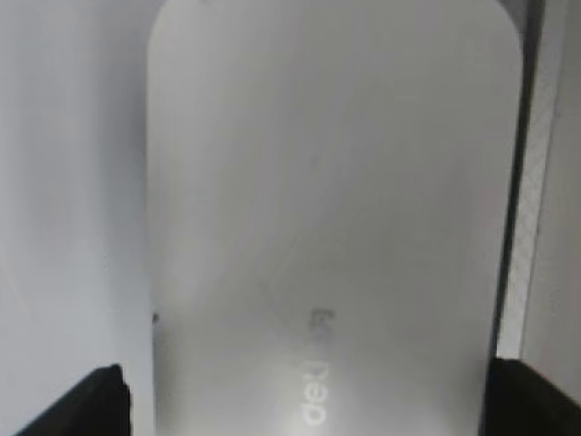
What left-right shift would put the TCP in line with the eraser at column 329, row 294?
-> Right: 0.2 inches
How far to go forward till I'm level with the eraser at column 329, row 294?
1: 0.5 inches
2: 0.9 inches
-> 1
